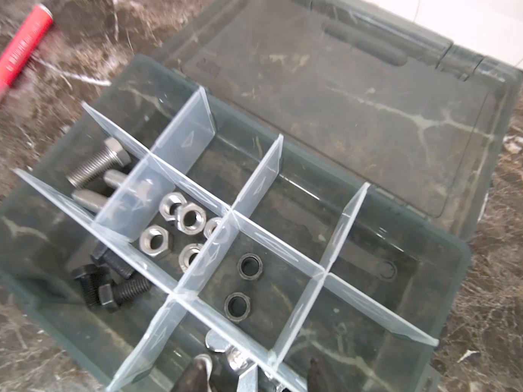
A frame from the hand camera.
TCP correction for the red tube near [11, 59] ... 10.3 inches left / 4.4 inches up
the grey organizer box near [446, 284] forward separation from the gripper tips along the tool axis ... 2.8 inches
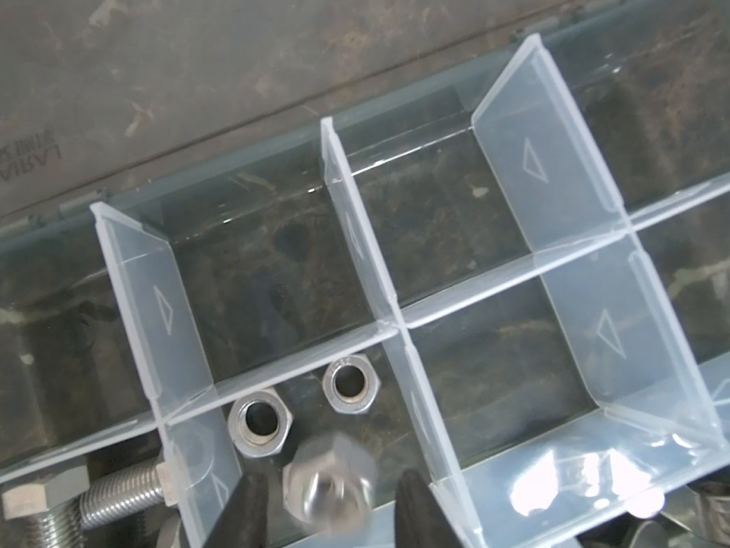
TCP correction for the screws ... 3.7 inches left / 1.9 inches down
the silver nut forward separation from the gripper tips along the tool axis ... 1.4 inches
